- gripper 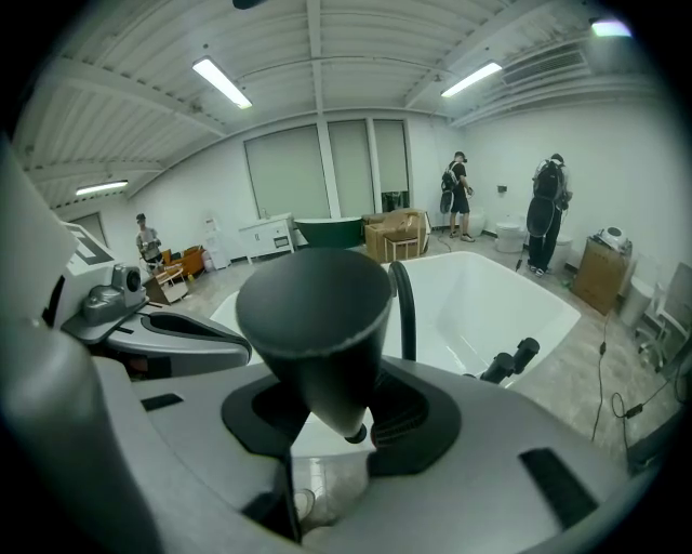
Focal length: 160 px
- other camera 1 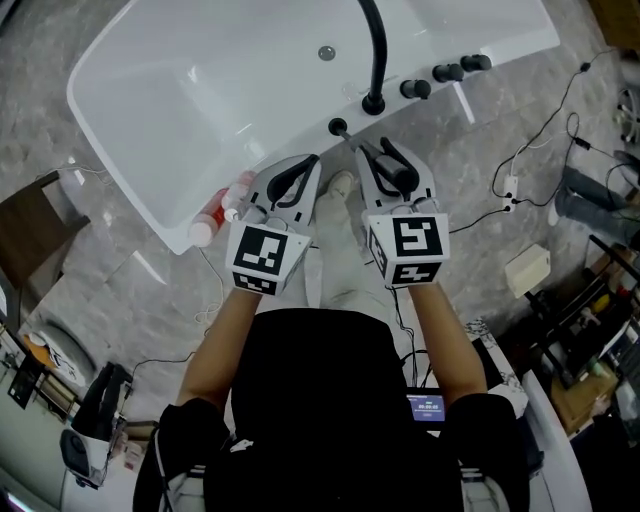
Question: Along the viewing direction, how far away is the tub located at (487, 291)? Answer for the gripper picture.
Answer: 0.72 meters

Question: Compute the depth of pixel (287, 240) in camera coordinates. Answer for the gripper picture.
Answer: 3.10 meters

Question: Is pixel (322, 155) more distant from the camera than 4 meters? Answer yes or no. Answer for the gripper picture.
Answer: no

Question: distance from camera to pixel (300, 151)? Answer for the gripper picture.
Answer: 2.85 meters

